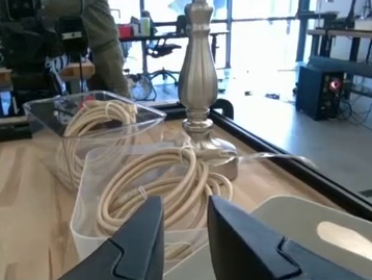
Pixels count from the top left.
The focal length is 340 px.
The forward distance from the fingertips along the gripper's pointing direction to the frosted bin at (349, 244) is 0.139 m.
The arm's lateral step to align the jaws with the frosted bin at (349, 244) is 0.145 m right.
